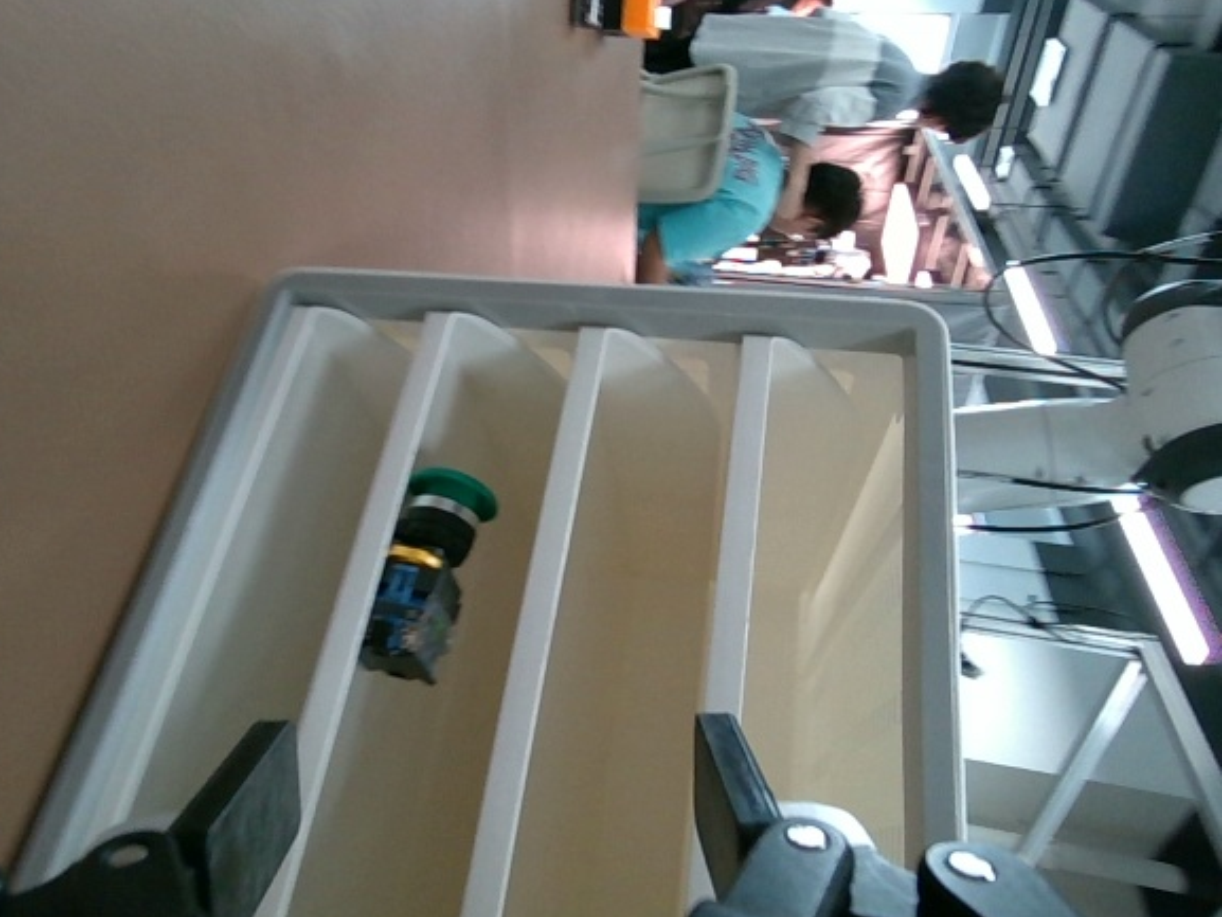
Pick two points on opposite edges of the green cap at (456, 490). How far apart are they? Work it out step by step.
Physical size ≈ 3.6 cm
Opposite edges: (414, 474), (497, 506)
Apparent size = sqrt((497 - 414)^2 + (506 - 474)^2) = 89 px
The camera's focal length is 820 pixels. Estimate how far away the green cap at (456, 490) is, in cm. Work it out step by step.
Distance = focal length * physical size / apparent size = 820 * 3.6 / 89 = 33.2 cm
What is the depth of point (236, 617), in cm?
31.5
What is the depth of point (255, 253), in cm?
35.9
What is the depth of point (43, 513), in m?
0.26
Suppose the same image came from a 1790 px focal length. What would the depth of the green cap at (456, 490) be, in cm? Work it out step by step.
Distance = focal length * physical size / apparent size = 1790 * 3.6 / 89 = 72.4 cm
